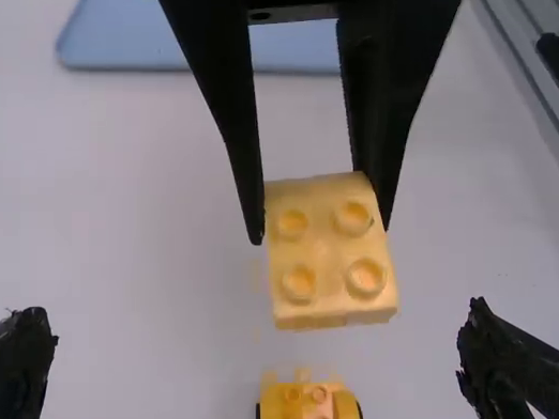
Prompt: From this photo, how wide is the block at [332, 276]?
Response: That'd be about 3.1 centimeters.

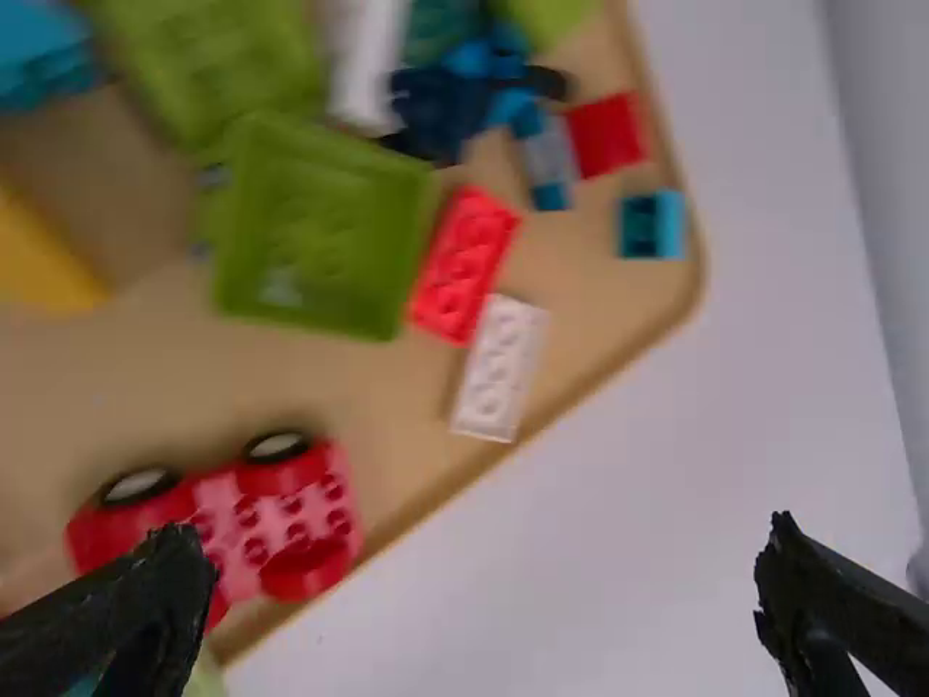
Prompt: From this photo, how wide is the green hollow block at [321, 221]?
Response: That'd be about 6.9 centimeters.

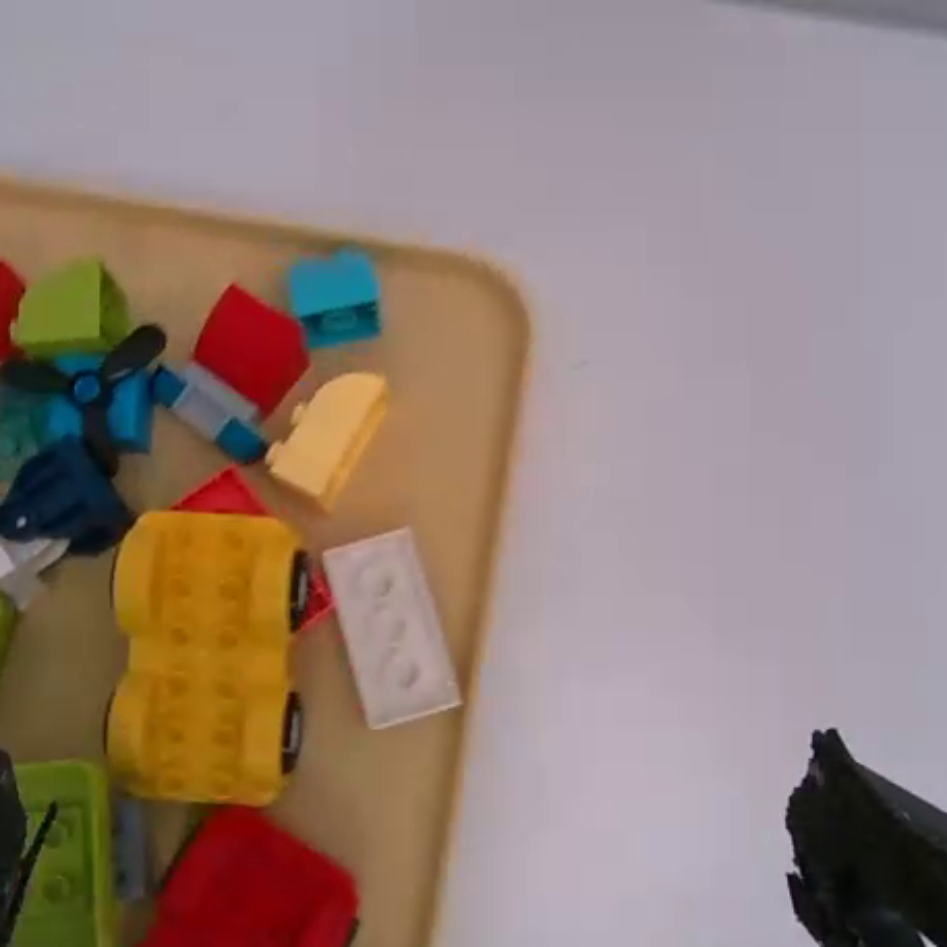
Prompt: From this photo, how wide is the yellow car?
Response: That'd be about 5.2 centimeters.

